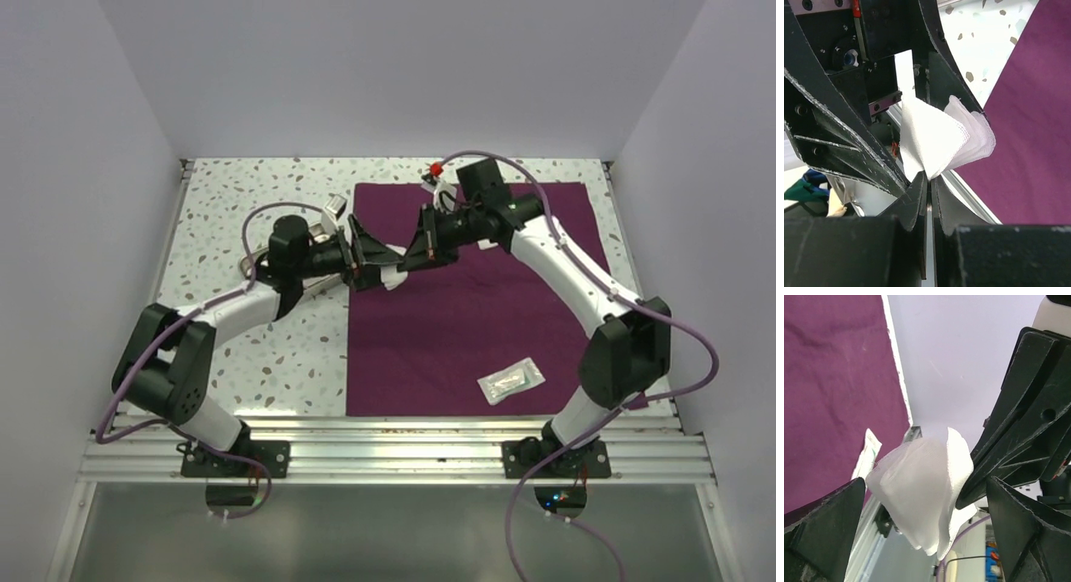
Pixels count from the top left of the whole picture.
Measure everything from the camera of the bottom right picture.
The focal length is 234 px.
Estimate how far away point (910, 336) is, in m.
0.66
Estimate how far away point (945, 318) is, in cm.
62.3
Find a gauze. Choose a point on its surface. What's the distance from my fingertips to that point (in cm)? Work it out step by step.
Where the fingertips would meet: pixel (925, 479), depth: about 14.8 cm
Gauze: pixel (922, 493), depth: about 13.3 cm
Forward = object depth - fingertip depth = 13.3 - 14.8 = -1.5 cm
Right of the fingertips: about -0.1 cm
Down from the fingertips: about 0.6 cm
Distance = sqrt(forward^2 + right^2 + down^2) = sqrt((-1.5)^2 + (-0.1)^2 + 0.6^2) = 1.6 cm
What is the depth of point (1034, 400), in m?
0.15
